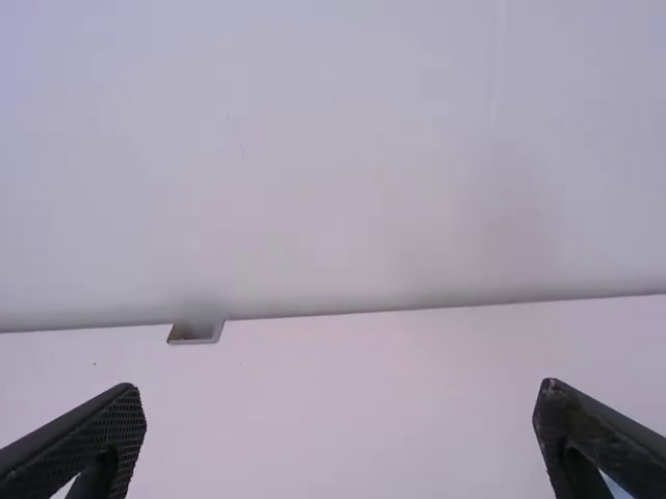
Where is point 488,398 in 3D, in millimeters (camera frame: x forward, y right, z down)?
(357, 136, 127)

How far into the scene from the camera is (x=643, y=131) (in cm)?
32.2

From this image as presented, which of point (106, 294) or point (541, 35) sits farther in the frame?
point (106, 294)

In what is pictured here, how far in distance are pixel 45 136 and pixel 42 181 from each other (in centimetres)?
5.3

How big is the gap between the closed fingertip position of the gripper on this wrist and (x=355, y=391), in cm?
30.5

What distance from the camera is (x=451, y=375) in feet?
1.245

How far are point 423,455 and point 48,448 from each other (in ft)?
1.046

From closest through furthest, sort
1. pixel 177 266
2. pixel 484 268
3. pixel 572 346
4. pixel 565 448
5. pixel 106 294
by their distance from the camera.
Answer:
pixel 565 448
pixel 572 346
pixel 484 268
pixel 177 266
pixel 106 294

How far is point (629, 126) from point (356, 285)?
11.15 inches

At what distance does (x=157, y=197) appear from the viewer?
40.1cm

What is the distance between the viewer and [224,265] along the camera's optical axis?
45.2 centimetres

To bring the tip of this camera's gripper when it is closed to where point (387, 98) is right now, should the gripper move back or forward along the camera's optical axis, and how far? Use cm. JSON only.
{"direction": "forward", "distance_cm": 22.8}

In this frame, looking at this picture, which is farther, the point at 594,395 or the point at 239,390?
the point at 239,390

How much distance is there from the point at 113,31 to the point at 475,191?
323 millimetres

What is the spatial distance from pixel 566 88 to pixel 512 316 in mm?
220

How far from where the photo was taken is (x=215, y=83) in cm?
32.7

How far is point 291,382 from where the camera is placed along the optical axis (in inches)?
15.85

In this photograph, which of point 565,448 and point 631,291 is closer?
point 565,448

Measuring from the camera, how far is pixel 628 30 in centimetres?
28.0

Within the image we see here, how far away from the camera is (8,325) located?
55.3 centimetres

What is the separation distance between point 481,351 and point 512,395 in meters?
0.050

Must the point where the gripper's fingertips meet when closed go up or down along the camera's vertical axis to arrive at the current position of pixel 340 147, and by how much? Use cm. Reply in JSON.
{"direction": "up", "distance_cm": 12.7}

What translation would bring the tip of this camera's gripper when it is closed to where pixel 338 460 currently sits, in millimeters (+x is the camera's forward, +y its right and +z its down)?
(244, 3, 137)

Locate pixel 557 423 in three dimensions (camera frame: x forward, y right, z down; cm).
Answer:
(8.5, 4.7, 3.5)

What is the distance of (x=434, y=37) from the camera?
29.3cm

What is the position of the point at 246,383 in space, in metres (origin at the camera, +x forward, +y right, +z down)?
(0.410, -0.089, 0.130)

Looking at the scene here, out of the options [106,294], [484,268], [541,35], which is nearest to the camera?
[541,35]
